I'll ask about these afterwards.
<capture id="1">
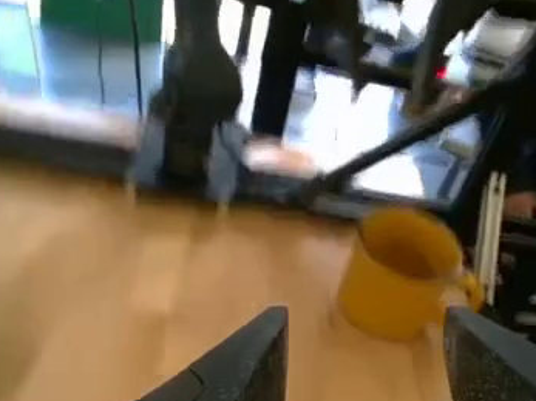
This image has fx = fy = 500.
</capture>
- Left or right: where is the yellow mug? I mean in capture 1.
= right
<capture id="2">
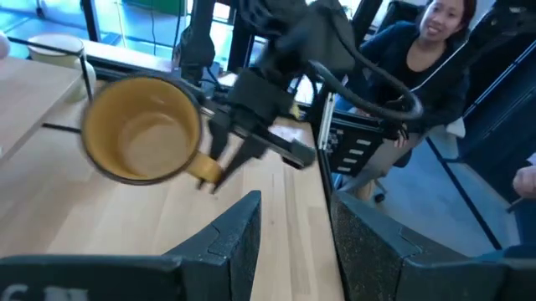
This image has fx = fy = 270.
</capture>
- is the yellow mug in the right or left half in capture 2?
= left
